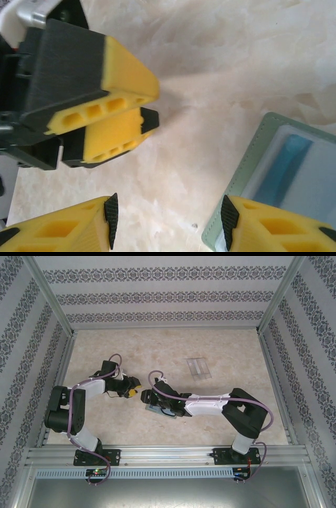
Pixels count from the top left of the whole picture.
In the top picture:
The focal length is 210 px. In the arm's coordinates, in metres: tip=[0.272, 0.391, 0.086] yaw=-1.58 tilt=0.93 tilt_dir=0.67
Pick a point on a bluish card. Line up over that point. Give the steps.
Bluish card: pixel (283, 163)
Spot straight below the gripper: (234, 194)
Gap right in the picture ≈ 0.035 m
Gap up in the picture ≈ 0.020 m
Picture right, in the arm's axes = (cos(yaw), sin(yaw)) = (cos(-1.58), sin(-1.58)) = (-0.009, -1.000)
Picture up, in the arm's axes = (-sin(yaw), cos(yaw)) = (1.000, -0.009)
Move = gap right × picture right + gap up × picture up = 0.035 × (-0.009, -1.000) + 0.020 × (1.000, -0.009) = (0.020, -0.035) m
New position = tip + move = (0.272, 0.391) + (0.020, -0.035) = (0.292, 0.356) m
Length of the move = √(0.020² + (-0.035)²) = 0.040 m
Lined up before the move (within 0.02 m)? 0.040 ≥ 0.02, so no
